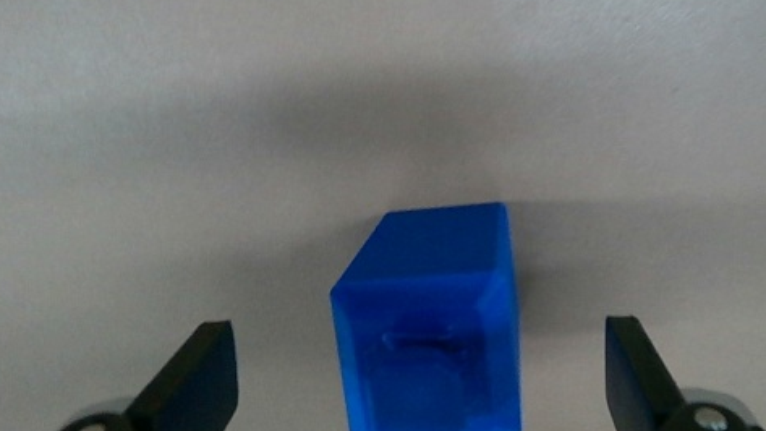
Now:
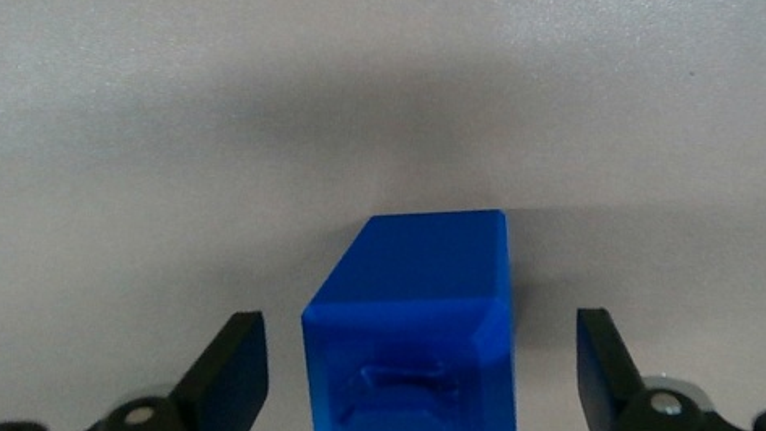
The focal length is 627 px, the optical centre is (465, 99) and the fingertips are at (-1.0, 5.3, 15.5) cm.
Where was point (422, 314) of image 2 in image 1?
[433, 291]
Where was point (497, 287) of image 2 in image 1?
[498, 263]
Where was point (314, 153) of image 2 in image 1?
[336, 154]
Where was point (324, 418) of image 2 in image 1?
[352, 375]
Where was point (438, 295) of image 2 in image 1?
[447, 275]
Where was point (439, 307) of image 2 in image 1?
[449, 284]
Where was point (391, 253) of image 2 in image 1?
[406, 240]
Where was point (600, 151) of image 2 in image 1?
[594, 155]
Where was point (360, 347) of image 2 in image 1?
[381, 317]
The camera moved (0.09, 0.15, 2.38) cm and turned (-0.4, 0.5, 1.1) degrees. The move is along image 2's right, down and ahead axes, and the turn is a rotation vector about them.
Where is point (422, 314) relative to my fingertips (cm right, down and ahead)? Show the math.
In image 1: (433, 291)
Lens distortion: small
Without the rotation = (433, 291) rotated by (0.4, -0.5, -1.1) degrees = (431, 287)
Parallax in y = 287 − 314 = -27 px
Pixels from centre = 287 − 99 = 188 px
Depth = (focal length × move down − pixels from centre × move ahead) / parallax = (627 × 0.15 − 188 × 2.38) / (-27) = (94.05 − 447.44) / (-27) = -353.39 / (-27) = 13.1 cm
Right of the camera = (x − centre x) × depth / focal length = (422 − 465) × 13.1 / 627 = -0.9 cm
Down from the camera = (y − centre y) × depth / focal length = (314 − 99) × 13.1 / 627 = 4.5 cm
From the fingertips = (right, down, depth) − fingertips = (-0.9, 4.5, 13.1) − (-1.0, 5.3, 15.5) = (0.1, -0.8, -2.4) cm
Would closing now pinch that exact spot? maybe
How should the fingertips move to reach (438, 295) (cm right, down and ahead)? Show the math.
In image 1: (447, 275)
Lens distortion: small
Without the rotation = (447, 275) rotated by (0.4, -0.5, -1.1) degrees = (445, 271)
Parallax in y = 271 − 295 = -24 px
Pixels from centre = 271 − 99 = 172 px
Depth = (focal length × move down − pixels from centre × move ahead) / parallax = (627 × 0.15 − 172 × 2.38) / (-24) = (94.05 − 409.36) / (-24) = -315.31 / (-24) = 13.1 cm
Right of the camera = (x − centre x) × depth / focal length = (438 − 465) × 13.1 / 627 = -0.6 cm
Down from the camera = (y − centre y) × depth / focal length = (295 − 99) × 13.1 / 627 = 4.1 cm
From the fingertips = (right, down, depth) − fingertips = (-0.6, 4.1, 13.1) − (-1.0, 5.3, 15.5) = (0.4, -1.2, -2.4) cm
Would closing now pinch that exact spot? maybe
